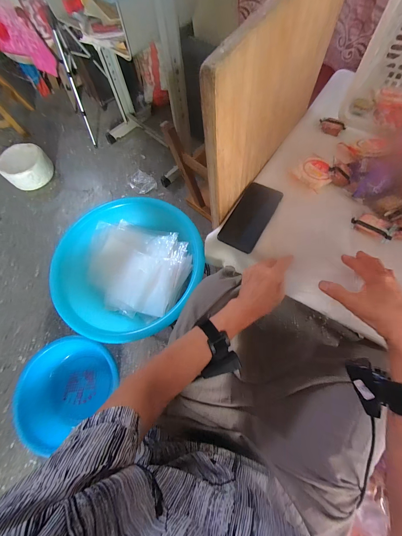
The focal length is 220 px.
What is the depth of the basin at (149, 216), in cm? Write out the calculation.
Edges: (49, 267), (204, 267)
Actual span ≈ 41.5 cm
Span in pixels = 204 - 49 = 155 px
Depth = focal length · actual span / span in pixels = 220 · 41.5 / 155 = 58.9 cm
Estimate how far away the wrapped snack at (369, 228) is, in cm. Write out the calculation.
Edges: (351, 219), (392, 236)
Actual span ≈ 8.7 cm
Span in pixels = √((392 - 351)² + (236 - 219)²) = 44 px
Depth = focal length · actual span / span in pixels = 220 · 8.7 / 44 = 43.5 cm
